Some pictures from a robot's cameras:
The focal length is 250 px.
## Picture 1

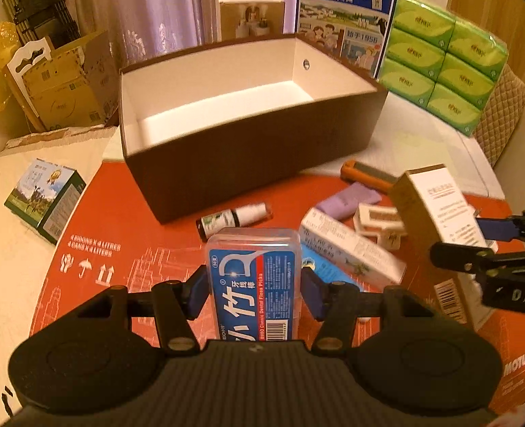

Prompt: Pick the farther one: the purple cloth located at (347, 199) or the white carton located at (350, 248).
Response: The purple cloth

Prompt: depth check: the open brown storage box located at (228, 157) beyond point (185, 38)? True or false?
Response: False

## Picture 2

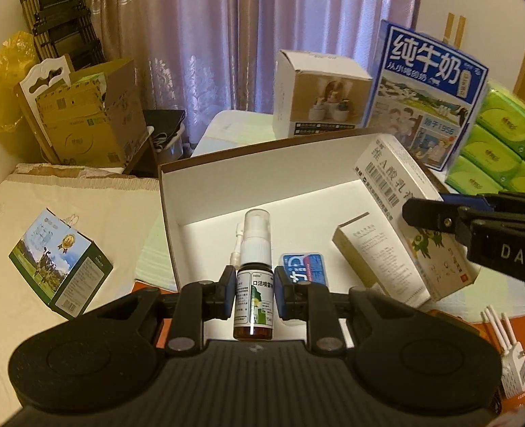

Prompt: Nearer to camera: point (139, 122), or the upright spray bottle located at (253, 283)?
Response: The upright spray bottle located at (253, 283)

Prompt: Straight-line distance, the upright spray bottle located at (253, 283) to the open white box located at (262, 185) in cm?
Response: 23 centimetres

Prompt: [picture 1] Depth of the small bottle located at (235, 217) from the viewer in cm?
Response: 29 centimetres

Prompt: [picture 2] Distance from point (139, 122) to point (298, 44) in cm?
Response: 88 centimetres

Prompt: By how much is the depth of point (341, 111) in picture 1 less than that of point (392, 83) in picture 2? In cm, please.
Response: 10 centimetres

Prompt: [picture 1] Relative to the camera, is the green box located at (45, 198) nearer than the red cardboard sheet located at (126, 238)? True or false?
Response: False

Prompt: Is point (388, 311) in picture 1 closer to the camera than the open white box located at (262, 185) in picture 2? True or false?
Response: True

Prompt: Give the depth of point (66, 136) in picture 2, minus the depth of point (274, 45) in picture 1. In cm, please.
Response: 38 centimetres

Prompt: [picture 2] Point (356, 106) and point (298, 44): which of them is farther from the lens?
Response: Point (298, 44)

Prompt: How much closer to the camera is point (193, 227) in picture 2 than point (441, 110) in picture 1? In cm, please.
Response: 9 centimetres

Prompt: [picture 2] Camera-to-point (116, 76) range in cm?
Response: 72 centimetres

